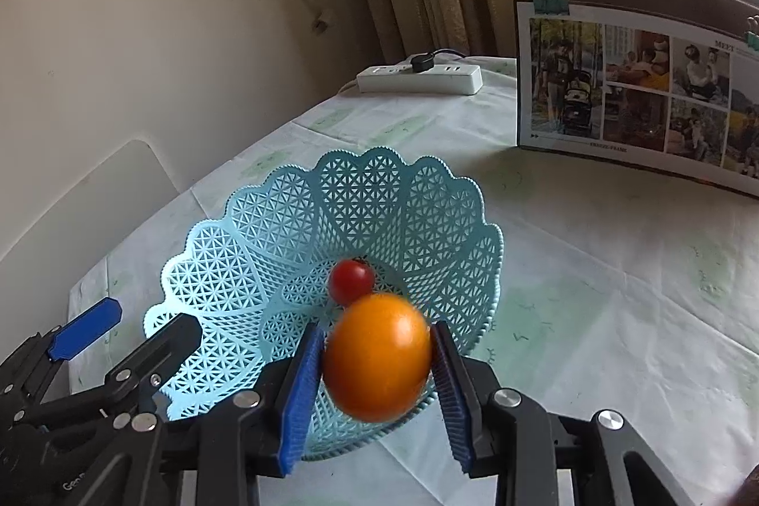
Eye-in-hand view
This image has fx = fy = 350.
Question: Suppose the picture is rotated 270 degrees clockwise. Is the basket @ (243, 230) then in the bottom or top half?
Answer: Bottom

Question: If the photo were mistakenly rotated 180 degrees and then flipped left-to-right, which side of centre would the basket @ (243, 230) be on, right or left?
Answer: Left

